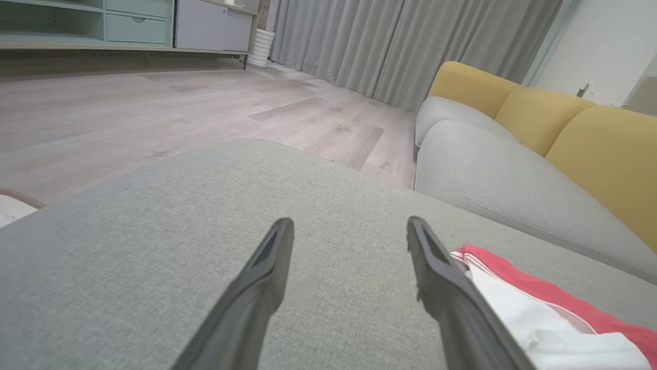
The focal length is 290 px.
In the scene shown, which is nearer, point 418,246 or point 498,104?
point 418,246

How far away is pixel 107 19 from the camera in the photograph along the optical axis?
5.079 ft

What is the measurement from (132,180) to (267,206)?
0.142 metres

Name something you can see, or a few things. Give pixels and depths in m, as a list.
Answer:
- sofa (622, 173): 0.888 m
- wooden floor (145, 107): 1.419 m
- low cabinet (117, 12): 1.580 m

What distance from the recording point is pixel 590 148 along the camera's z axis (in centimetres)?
111.2

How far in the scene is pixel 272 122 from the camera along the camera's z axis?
1746mm

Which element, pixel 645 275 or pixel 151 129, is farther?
pixel 151 129

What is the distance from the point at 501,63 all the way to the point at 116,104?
136.18 inches

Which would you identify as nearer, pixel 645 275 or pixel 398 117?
pixel 645 275

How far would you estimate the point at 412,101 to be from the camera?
3487 millimetres

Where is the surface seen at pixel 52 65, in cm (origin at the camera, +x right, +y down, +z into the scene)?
(-144.5, -62.6, 157.6)

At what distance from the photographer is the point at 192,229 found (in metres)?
0.255

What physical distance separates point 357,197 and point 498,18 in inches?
140.48

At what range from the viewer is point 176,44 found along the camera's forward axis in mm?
2011

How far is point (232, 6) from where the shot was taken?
2.351 meters

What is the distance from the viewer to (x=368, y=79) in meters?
3.554

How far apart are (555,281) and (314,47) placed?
3794 millimetres

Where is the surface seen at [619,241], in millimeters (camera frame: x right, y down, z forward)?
(654, 126, 584)
